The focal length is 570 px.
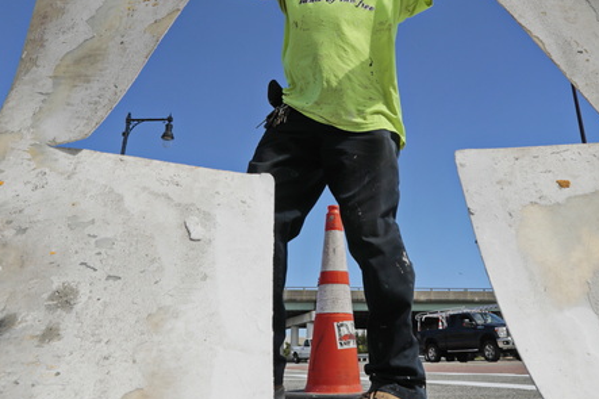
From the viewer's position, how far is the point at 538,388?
3.53 ft

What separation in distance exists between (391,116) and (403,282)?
618 millimetres

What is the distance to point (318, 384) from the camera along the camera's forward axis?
12.7ft

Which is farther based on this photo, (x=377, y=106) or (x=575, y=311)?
(x=377, y=106)

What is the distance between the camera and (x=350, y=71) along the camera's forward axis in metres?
2.09

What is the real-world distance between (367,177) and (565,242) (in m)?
0.88

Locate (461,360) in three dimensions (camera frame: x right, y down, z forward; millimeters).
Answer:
(5580, 5430, 19620)

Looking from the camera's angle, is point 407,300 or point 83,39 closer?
point 83,39

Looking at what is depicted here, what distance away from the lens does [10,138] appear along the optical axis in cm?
147

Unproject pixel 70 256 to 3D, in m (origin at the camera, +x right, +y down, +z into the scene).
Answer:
(-0.48, 0.11, 1.27)

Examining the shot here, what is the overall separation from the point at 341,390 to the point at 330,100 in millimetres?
2364

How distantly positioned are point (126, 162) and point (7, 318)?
434 mm

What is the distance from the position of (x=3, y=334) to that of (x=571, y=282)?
3.72ft

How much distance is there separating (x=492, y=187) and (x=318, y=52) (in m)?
1.03

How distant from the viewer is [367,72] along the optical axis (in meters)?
2.12

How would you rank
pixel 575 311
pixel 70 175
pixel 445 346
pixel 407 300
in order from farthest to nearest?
1. pixel 445 346
2. pixel 407 300
3. pixel 70 175
4. pixel 575 311

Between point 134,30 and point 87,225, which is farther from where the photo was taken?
point 134,30

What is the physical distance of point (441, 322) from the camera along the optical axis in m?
20.3

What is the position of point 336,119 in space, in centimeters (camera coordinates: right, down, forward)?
(14, -30, 206)

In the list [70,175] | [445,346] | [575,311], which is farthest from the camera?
[445,346]

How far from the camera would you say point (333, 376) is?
3865 mm

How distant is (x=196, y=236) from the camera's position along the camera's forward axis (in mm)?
1324

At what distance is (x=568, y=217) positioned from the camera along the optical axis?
1.26 m
